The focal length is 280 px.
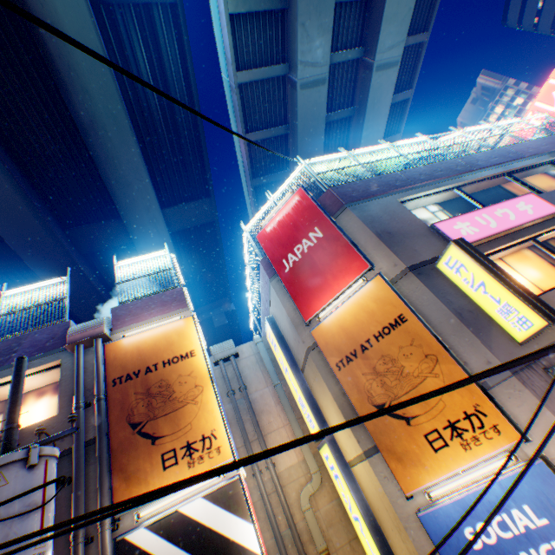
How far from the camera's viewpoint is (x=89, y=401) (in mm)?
7367

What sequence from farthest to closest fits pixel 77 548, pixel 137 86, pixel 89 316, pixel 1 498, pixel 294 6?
pixel 89 316, pixel 137 86, pixel 294 6, pixel 77 548, pixel 1 498

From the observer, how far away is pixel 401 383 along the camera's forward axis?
6.55m

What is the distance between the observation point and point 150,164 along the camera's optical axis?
62.7ft

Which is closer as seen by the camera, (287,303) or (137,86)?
(287,303)

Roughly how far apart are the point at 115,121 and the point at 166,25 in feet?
18.6

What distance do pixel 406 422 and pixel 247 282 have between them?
10.2m

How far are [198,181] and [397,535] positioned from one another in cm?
2221

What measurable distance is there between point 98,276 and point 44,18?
17.1m

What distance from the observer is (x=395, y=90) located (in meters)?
21.6

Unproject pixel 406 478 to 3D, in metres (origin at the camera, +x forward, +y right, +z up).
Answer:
(6.03, 2.80, -4.36)

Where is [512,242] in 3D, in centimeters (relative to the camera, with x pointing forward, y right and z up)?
(817, 691, 103)

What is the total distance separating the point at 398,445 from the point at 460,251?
15.5 ft

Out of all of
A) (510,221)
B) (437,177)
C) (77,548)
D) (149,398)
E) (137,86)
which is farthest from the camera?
(137,86)

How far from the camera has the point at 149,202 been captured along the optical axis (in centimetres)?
1933

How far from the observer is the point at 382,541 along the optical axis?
7.11m

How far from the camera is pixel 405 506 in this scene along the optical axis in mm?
6090

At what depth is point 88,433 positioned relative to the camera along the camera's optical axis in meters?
6.99

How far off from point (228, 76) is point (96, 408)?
18.7m

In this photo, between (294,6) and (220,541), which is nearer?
(220,541)

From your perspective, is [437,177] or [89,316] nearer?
[437,177]

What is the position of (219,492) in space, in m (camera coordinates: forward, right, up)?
(6.16, -1.28, -4.76)

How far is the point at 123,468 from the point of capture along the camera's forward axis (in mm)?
6383
